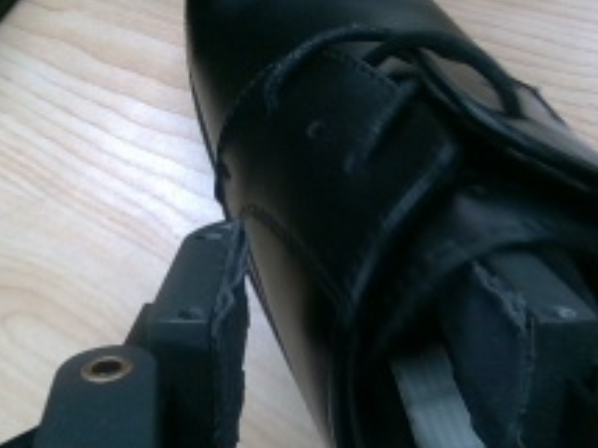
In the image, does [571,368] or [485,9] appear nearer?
[571,368]

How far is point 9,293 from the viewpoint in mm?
222

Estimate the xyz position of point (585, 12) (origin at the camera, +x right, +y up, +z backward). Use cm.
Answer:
(10.7, 7.9, -22.8)

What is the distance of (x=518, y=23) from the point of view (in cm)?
23.1

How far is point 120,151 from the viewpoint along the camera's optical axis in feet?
0.79

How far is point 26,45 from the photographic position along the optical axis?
28.1 cm

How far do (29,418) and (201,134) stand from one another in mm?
118

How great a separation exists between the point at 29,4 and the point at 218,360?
0.916 ft

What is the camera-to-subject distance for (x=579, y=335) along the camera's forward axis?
0.07m

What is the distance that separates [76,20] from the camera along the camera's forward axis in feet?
0.92

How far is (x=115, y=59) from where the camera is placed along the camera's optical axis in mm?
265

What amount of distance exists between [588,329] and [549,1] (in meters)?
0.20

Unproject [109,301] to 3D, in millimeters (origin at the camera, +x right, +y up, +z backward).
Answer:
(-67, -28, -213)

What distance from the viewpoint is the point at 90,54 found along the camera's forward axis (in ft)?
0.89

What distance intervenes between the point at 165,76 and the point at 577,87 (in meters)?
0.16

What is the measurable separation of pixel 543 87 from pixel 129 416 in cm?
19.9

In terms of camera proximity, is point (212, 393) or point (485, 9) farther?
point (485, 9)

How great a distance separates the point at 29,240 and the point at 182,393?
0.18 metres

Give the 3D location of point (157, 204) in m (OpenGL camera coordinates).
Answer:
(-0.053, 0.007, -0.227)

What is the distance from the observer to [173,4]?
10.76 inches

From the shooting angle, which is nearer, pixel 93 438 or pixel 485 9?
pixel 93 438
